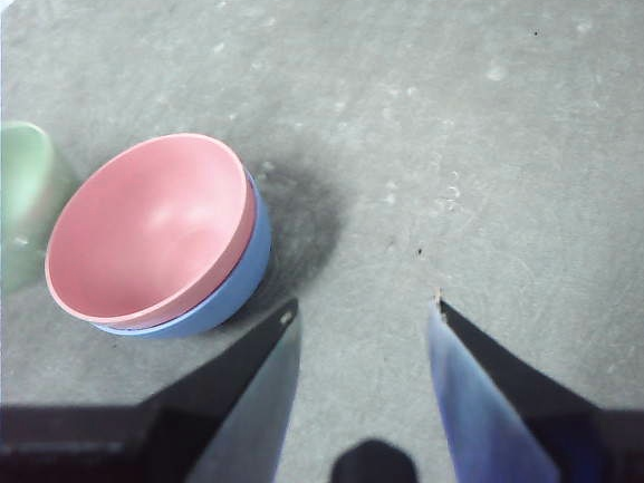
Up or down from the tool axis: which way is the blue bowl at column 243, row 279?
Down
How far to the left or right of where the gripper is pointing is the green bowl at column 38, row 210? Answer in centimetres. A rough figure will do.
Left: 27 centimetres
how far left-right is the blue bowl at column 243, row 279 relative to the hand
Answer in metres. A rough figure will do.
Left: 0.08 metres
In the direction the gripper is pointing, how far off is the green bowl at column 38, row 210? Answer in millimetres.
Approx. 274 millimetres
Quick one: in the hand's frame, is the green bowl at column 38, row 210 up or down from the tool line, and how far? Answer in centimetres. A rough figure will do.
Down: 8 centimetres
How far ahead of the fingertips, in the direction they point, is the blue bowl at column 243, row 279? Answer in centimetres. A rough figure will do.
Approx. 18 centimetres
